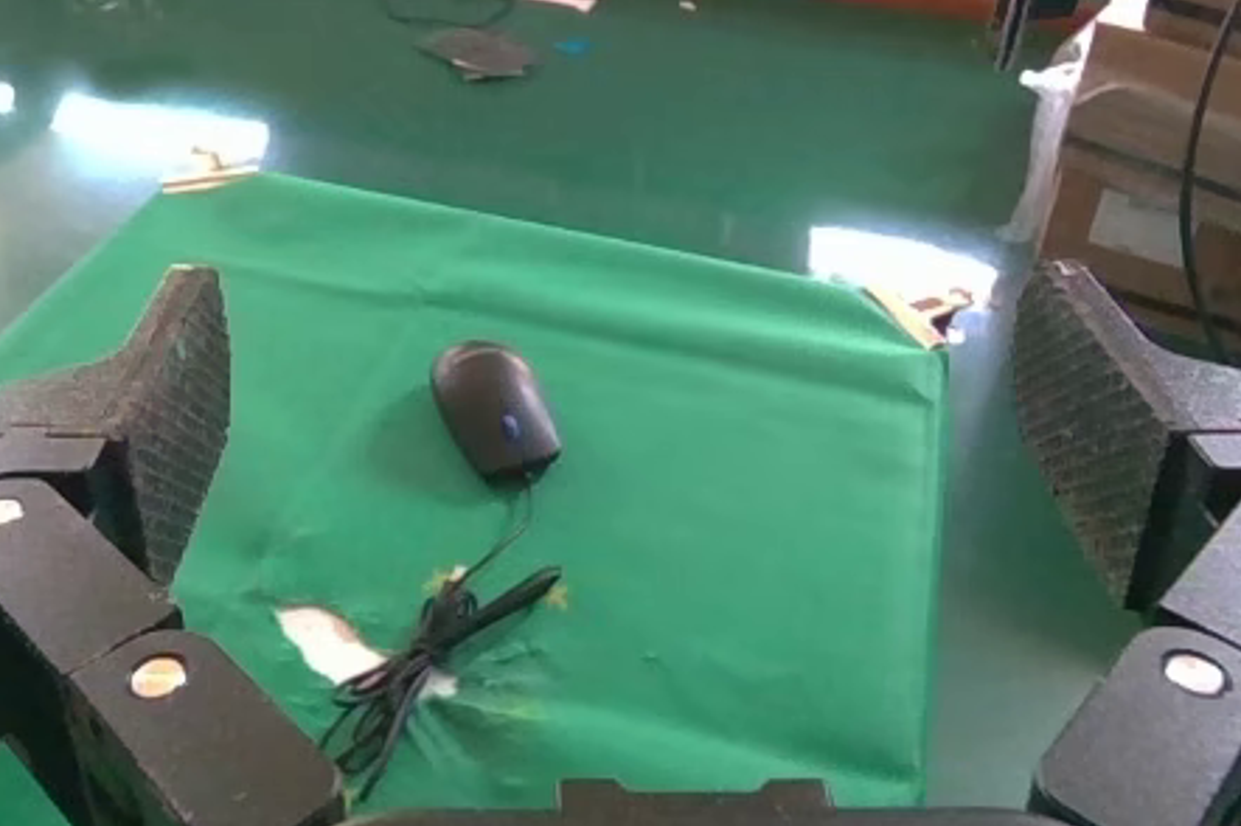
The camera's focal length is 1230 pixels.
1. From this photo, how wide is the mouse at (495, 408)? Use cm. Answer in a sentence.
Side to side, the width of the mouse at (495, 408) is about 6 cm.
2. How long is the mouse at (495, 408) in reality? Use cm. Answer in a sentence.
The true length of the mouse at (495, 408), not its pixel size, is 10 cm.
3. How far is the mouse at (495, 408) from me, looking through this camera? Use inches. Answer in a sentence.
In camera coordinates, the mouse at (495, 408) has a depth of 28 in.
